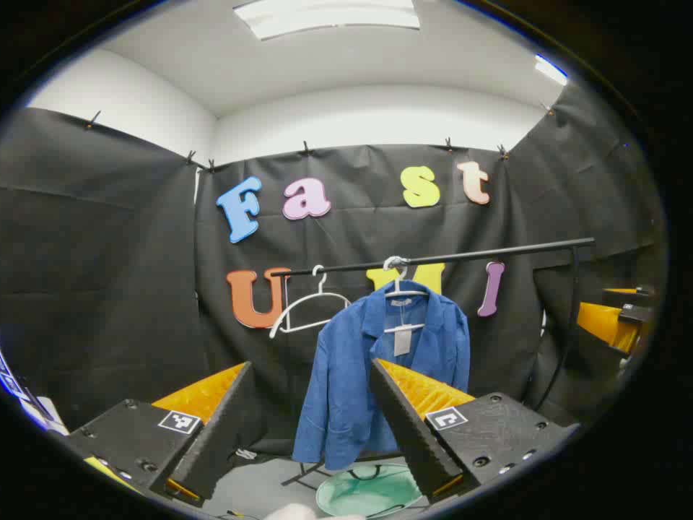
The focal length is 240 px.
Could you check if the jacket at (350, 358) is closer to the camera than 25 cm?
No.

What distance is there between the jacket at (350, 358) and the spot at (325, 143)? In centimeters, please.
The segment joining the jacket at (350, 358) and the spot at (325, 143) has a length of 111.5 cm.

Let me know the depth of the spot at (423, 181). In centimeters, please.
The spot at (423, 181) sits 97.0 cm from the camera.

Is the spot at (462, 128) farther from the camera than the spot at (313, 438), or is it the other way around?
Of the spot at (462, 128) and the spot at (313, 438), the one farther from the camera is the spot at (462, 128).

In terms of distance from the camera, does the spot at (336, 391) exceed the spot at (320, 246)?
No.

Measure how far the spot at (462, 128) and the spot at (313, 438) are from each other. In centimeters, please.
The spot at (462, 128) and the spot at (313, 438) are 197.9 cm apart.

